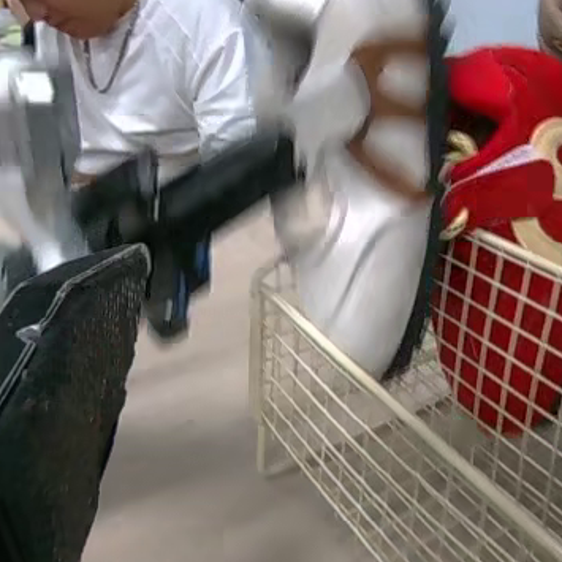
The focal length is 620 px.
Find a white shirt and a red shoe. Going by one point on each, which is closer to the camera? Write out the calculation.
White shirt: at (178, 97), depth ≈ 94.1 cm
Red shoe: at (520, 168), depth ≈ 22.3 cm
Compare the depths: 22.3 < 94.1
Answer: red shoe
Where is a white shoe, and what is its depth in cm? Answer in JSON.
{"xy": [350, 79], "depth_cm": 20.7}
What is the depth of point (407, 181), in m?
0.211
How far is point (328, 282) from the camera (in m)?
0.219
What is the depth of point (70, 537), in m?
0.069
